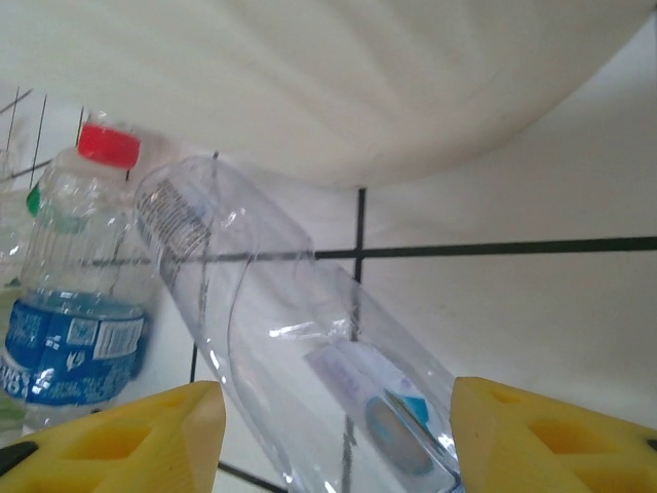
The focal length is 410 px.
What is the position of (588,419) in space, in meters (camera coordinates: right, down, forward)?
(0.045, 0.029, 0.069)

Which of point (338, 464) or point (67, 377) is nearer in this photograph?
point (338, 464)

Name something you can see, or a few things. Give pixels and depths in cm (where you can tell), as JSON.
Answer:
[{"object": "clear plastic bottle", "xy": [308, 339]}, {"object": "red cap", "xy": [109, 146], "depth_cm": 23.1}]

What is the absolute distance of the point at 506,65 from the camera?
10.3cm

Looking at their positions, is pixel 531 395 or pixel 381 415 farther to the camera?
pixel 381 415

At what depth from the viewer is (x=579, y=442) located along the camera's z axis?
6.9 cm

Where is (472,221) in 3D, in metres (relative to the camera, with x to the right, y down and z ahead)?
(0.049, -0.010, 0.138)

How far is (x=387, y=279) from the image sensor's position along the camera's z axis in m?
0.154

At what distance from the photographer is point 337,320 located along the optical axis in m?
0.165

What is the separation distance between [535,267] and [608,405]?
42 mm

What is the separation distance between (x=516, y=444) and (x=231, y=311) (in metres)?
0.153

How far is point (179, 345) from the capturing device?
0.736 ft

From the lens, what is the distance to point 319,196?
0.591 feet

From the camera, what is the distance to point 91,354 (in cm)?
20.5

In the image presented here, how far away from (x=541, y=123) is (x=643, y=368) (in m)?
0.077

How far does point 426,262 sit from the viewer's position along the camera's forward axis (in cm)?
14.6

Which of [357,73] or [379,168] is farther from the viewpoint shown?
[379,168]

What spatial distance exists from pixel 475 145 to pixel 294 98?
0.070m
